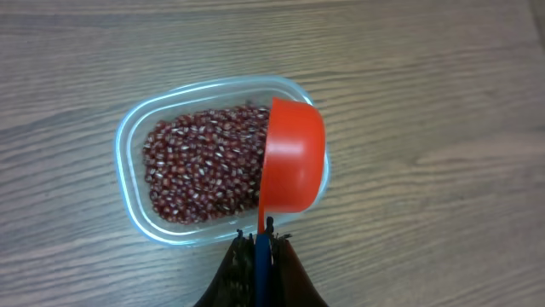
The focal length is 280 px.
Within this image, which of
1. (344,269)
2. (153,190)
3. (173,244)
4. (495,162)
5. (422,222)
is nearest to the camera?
(173,244)

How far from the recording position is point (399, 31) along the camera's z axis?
34.6 centimetres

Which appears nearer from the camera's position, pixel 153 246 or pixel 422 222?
pixel 153 246

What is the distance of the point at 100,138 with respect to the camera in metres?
0.260

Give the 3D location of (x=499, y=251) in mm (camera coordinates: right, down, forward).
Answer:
(281, 121, 336)

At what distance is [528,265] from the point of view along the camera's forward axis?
34.1cm

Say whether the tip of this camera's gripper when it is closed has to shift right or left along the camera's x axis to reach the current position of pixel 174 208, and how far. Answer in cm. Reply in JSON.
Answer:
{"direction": "left", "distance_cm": 7.7}

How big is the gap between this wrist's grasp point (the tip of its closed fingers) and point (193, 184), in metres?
0.145

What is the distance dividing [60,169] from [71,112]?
0.177ft

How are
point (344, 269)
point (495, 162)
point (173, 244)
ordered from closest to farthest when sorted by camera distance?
point (173, 244), point (344, 269), point (495, 162)

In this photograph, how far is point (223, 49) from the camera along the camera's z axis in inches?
11.64

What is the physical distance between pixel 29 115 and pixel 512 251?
0.551 meters

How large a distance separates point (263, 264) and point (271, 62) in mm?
264

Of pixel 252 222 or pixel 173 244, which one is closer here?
pixel 173 244

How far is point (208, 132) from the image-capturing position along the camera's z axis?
0.235 m

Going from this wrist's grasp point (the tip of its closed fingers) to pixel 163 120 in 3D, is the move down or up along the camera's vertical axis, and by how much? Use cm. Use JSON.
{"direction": "up", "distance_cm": 6.1}

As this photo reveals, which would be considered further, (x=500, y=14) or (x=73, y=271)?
(x=500, y=14)

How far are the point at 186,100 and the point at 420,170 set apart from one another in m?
0.275

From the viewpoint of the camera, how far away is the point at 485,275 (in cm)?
32.8

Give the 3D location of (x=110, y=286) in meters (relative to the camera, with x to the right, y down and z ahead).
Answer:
(-0.145, 0.121, 0.247)

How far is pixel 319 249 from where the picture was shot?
29.1cm

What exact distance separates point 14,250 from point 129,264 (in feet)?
0.310

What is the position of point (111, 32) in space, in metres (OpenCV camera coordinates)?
(-0.159, -0.120, 0.274)

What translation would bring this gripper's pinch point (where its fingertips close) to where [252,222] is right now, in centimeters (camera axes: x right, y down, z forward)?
(-1.4, 2.2, 12.9)

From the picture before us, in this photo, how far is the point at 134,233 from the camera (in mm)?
257

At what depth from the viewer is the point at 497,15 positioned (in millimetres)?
383

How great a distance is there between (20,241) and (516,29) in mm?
636
